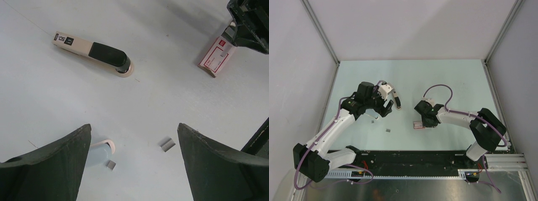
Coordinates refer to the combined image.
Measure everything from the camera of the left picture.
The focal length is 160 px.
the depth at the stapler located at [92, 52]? Roughly 25.9cm
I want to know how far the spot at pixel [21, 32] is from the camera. Roughly 31.1cm
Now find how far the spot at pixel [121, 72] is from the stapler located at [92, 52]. Roughly 6.5cm
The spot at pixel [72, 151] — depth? Roughly 10.5cm
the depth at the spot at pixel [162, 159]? Roughly 30.1cm
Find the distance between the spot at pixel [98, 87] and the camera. Roughly 30.5cm
